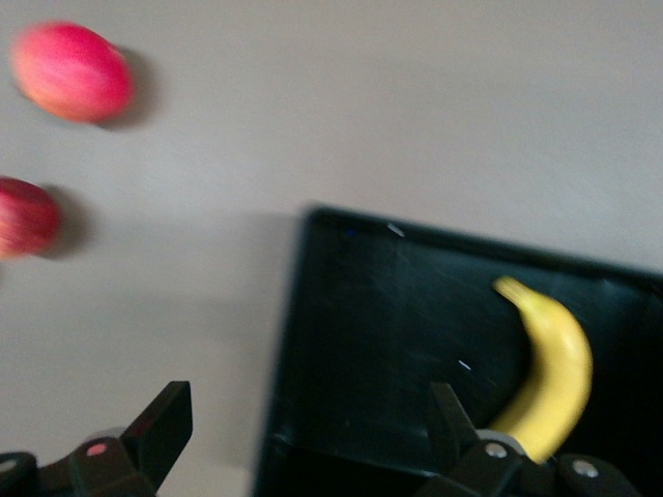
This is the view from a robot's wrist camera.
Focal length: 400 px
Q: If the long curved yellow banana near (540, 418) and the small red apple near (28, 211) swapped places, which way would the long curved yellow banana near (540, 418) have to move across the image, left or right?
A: left
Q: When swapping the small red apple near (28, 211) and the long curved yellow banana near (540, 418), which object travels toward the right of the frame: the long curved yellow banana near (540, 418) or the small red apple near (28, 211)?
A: the small red apple
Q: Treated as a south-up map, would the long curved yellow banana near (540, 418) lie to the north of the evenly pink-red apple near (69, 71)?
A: yes
